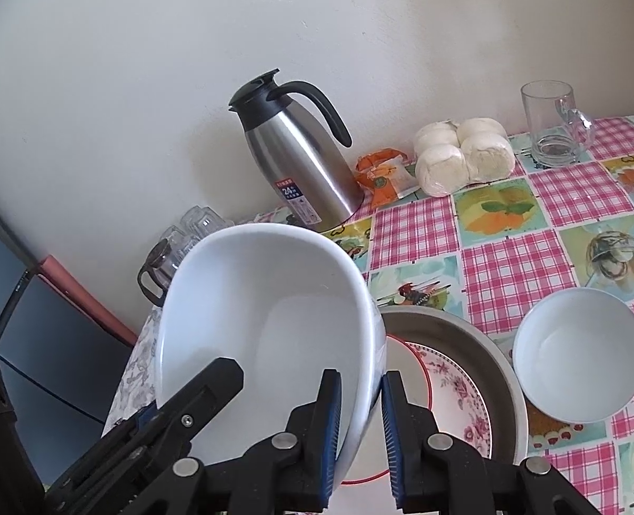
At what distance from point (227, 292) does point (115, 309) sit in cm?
159.3

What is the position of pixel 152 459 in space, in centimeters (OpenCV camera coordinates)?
(-5.6, 6.2, 8.0)

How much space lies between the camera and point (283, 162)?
0.484 metres

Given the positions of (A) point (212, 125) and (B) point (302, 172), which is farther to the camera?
(A) point (212, 125)

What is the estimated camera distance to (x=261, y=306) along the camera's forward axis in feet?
0.566

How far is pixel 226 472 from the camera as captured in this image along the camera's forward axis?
0.066 metres

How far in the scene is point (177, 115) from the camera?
638 millimetres

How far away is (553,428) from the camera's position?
18.2 cm

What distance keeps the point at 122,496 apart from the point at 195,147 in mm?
741

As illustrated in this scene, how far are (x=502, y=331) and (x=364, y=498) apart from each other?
20.1cm

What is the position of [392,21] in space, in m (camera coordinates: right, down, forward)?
(0.109, -0.400, 0.426)

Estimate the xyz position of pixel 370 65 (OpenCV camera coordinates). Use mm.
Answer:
(82, -341, 492)

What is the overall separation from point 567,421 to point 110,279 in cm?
150.5

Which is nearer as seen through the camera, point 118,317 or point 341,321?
point 341,321

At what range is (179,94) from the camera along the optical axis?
598 millimetres

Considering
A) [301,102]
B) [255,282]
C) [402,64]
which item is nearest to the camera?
[255,282]

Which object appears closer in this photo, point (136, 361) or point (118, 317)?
point (136, 361)

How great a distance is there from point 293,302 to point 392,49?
0.500 m

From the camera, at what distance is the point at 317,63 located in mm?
510

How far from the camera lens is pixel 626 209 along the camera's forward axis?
0.255m

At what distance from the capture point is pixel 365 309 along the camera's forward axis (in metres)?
0.103

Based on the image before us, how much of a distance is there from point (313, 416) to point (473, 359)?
0.598 feet

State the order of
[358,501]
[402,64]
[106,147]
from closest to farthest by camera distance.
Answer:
[358,501] → [402,64] → [106,147]
